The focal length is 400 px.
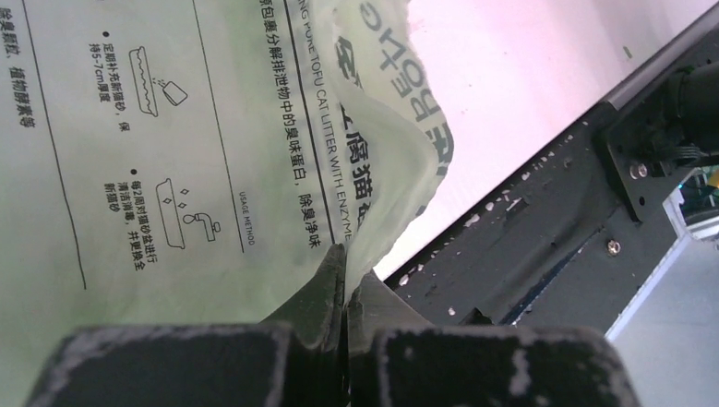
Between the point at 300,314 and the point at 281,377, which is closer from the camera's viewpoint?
the point at 281,377

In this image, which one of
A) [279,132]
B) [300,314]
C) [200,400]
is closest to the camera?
[200,400]

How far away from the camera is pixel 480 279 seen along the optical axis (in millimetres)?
212

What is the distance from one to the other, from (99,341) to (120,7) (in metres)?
0.154

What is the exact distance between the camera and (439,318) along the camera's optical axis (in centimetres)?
20.0

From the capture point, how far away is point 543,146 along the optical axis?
0.243 meters

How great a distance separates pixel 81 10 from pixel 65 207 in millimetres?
70

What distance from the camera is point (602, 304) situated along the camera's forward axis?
252 millimetres

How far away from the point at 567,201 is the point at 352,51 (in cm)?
18.4

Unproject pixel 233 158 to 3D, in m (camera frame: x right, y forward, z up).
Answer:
(-0.050, 0.157, 0.018)

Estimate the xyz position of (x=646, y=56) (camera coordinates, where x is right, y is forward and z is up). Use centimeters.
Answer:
(21.4, 30.0, 11.0)

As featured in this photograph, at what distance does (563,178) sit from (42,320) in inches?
10.48

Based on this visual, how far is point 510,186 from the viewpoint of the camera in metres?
0.229

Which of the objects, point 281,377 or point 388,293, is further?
point 388,293

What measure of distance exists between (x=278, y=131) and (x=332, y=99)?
27mm

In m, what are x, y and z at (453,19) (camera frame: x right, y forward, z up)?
(0.051, 0.219, 0.101)

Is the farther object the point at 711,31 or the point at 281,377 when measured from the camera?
the point at 711,31

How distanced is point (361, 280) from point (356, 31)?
7.7cm

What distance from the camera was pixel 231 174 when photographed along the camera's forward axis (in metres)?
0.156

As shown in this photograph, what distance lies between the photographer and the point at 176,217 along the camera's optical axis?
147 mm

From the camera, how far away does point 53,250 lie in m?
0.130

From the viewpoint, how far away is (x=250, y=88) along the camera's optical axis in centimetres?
16.1

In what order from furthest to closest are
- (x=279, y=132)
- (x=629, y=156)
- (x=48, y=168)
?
(x=629, y=156) > (x=279, y=132) > (x=48, y=168)
